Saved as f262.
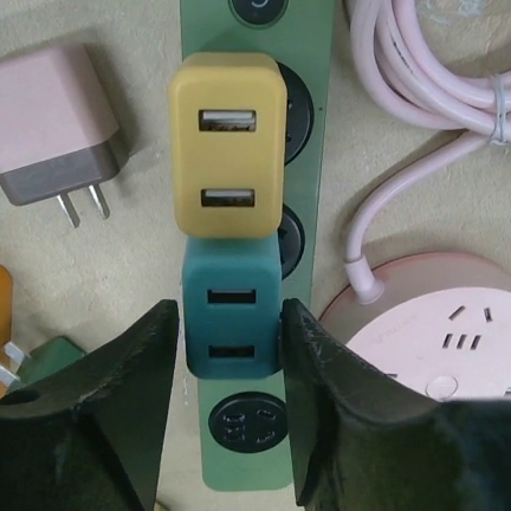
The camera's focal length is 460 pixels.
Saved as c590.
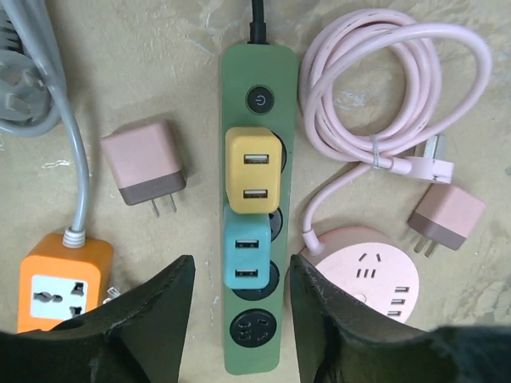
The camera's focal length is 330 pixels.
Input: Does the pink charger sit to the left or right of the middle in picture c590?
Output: left
